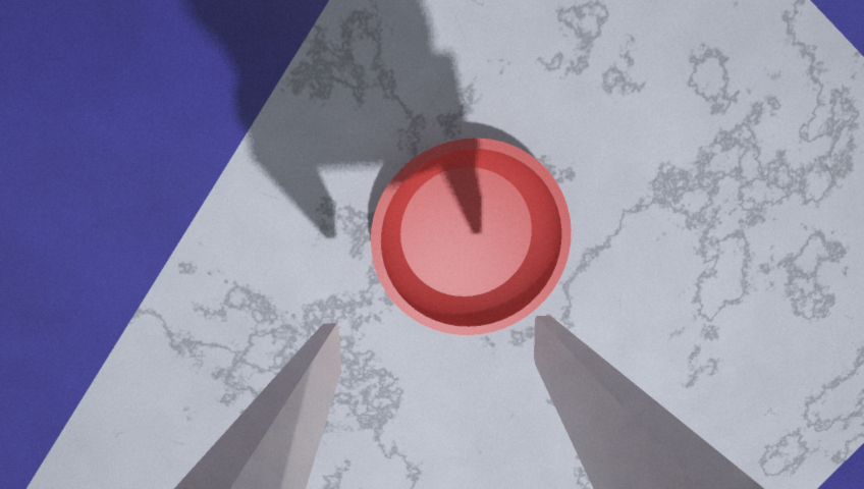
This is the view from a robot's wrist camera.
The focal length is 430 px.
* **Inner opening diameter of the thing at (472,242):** 83 mm
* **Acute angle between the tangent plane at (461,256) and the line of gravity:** 90 deg
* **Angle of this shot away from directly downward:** 14 deg
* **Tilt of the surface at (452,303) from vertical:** 38 deg
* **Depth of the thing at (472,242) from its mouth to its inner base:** 17 mm
